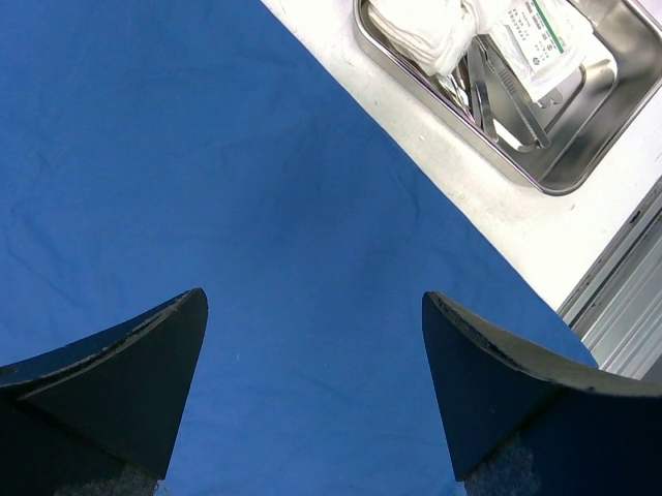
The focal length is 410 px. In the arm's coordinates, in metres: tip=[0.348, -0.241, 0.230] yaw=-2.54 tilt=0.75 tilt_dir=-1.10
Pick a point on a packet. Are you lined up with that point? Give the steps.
Packet: pixel (538, 36)
Spot straight below the gripper: (298, 237)
Gap right in the image ≈ 0.203 m
Gap up in the image ≈ 0.172 m
Image right, in the arm's axes = (cos(yaw), sin(yaw)) = (cos(-2.54), sin(-2.54)) = (-0.824, -0.566)
Image up, in the arm's axes = (-sin(yaw), cos(yaw)) = (0.566, -0.824)
Move = gap right · image right + gap up · image up = 0.203 · (-0.824, -0.566) + 0.172 · (0.566, -0.824) = (-0.070, -0.257) m
New position = tip + move = (0.348, -0.241) + (-0.070, -0.257) = (0.278, -0.498) m
Length of the move = √((-0.070)² + (-0.257)²) = 0.266 m
Lined up (within 0.02 m)? 0.266 ≥ 0.02, so no
